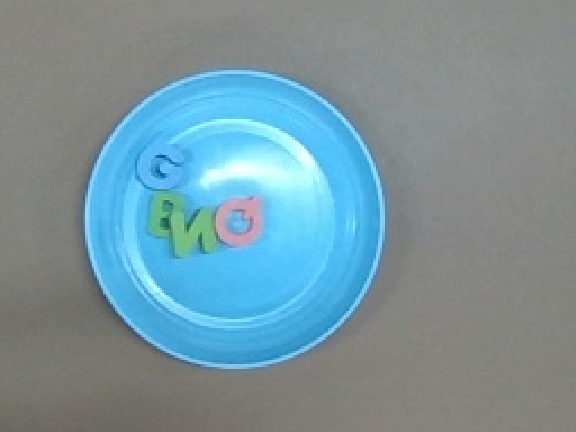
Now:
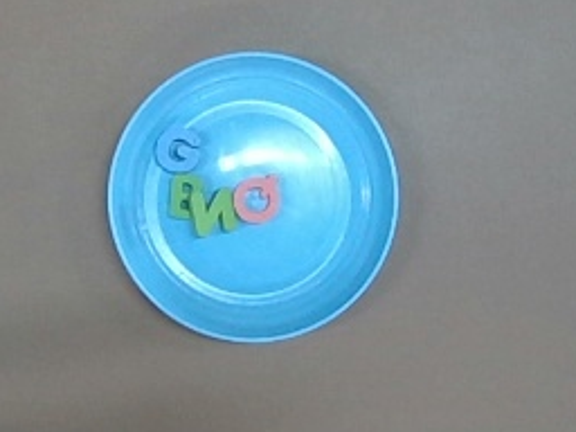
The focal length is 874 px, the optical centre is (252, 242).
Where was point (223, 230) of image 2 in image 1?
[203, 251]
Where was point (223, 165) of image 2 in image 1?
[206, 184]
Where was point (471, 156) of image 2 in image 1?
[461, 186]
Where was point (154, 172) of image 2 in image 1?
[134, 188]
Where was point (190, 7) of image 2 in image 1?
[179, 19]
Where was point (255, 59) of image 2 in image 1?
[244, 77]
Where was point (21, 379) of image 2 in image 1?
out of view
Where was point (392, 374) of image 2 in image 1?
[370, 405]
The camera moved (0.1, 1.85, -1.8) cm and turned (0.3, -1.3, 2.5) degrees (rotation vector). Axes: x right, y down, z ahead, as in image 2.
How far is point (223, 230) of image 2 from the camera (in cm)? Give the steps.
Match in image 1: (203, 251)
Lens distortion: small
Without the rotation = (203, 251) rotated by (-0.3, 1.3, -2.5) degrees = (223, 257)
Parallax in y = 257 − 230 = 27 px
Pixels from centre = 257 − 242 = 15 px
Depth = (focal length × move down − pixels from centre × move ahead) / parallax = (874 × 1.85 − 15 × (-1.8)) / 27 = (1616.9 − (-27)) / 27 = 1643.9 / 27 = 60.9 cm
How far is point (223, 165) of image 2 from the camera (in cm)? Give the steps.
Match in image 1: (206, 184)
Lens distortion: small
Without the rotation = (206, 184) rotated by (-0.3, 1.3, -2.5) degrees = (223, 190)
Parallax in y = 190 − 165 = 25 px
Pixels from centre = 190 − 242 = -52 px
Depth = (focal length × move down − pixels from centre × move ahead) / parallax = (874 × 1.85 − (-52) × (-1.8)) / 25 = (1616.9 − 93.6) / 25 = 1523.3 / 25 = 60.9 cm
